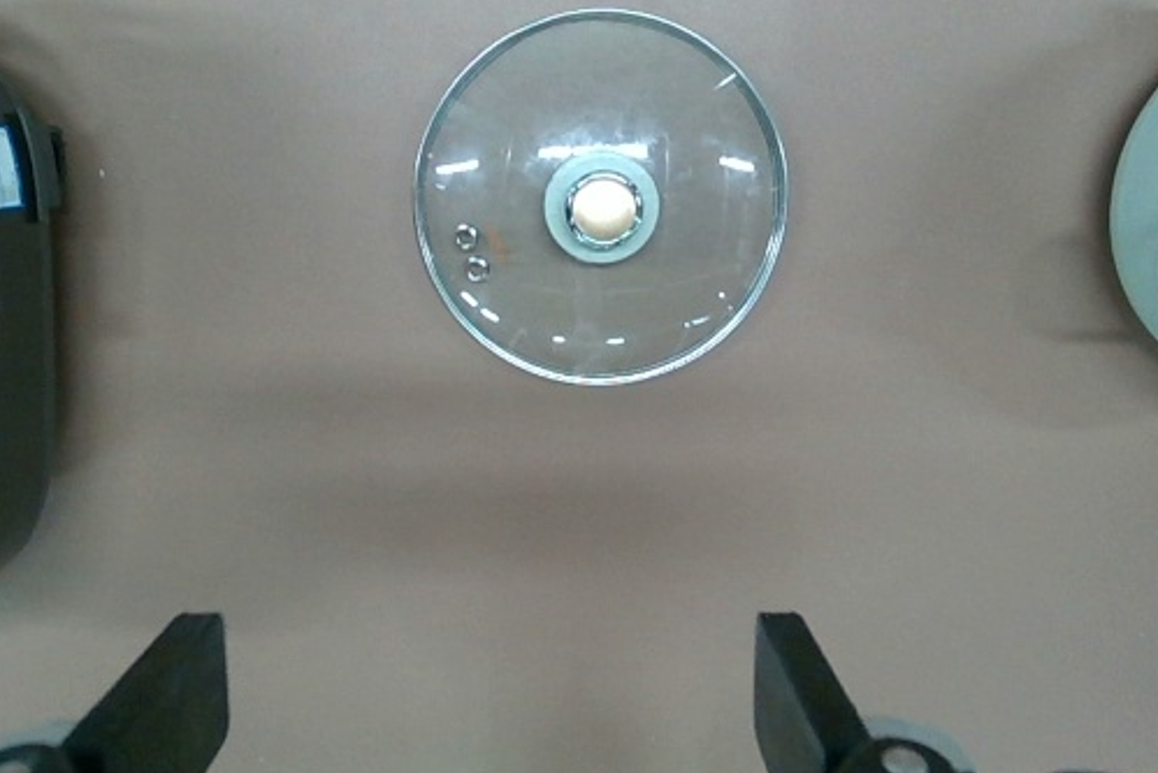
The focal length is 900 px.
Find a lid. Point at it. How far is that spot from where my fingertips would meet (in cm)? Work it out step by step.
Where the fingertips would meet: pixel (493, 633), depth ≈ 16.4 cm
Lid: pixel (602, 293), depth ≈ 59.0 cm
Ahead = object depth - fingertip depth = 59.0 - 16.4 = 42.6 cm
Right of the fingertips ≈ 4.4 cm
Down from the fingertips ≈ -6.2 cm
Distance = √(ahead² + right² + down²) = √(42.6² + 4.4² + (-6.2)²) = 43.3 cm
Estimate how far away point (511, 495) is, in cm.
60.7
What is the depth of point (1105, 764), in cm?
63.8
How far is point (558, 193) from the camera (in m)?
0.55
